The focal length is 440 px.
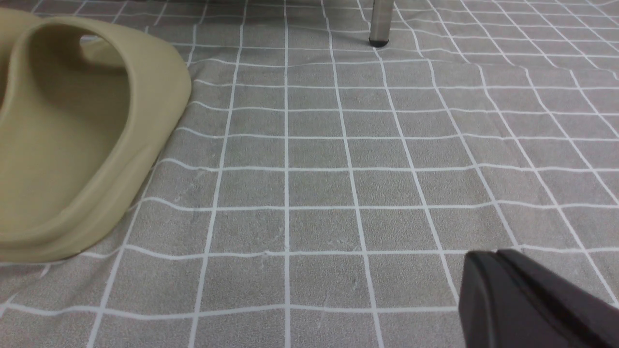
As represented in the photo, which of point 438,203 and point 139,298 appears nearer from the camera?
point 139,298

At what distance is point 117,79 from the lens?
38.5 centimetres

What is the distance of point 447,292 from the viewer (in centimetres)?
25.8

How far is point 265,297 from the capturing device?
247 millimetres

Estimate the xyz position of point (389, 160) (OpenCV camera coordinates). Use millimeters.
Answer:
(56, -17, 347)

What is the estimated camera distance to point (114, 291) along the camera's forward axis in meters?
0.241

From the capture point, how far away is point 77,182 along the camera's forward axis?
0.283 meters

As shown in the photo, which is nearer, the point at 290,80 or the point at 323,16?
the point at 290,80

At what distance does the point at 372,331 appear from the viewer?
236 mm

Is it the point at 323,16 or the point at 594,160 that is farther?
the point at 323,16

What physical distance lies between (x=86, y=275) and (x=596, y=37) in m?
0.609

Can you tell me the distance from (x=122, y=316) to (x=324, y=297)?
10.8 cm

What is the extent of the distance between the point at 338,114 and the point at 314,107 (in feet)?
0.076

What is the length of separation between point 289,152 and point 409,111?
12.7cm

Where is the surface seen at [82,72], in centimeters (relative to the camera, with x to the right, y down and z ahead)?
(-20.3, -9.4, 37.9)

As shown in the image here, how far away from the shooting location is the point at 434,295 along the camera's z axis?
0.255m

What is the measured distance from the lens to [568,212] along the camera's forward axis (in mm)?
315

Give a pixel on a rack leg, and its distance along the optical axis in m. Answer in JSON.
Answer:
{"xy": [380, 24], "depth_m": 0.487}
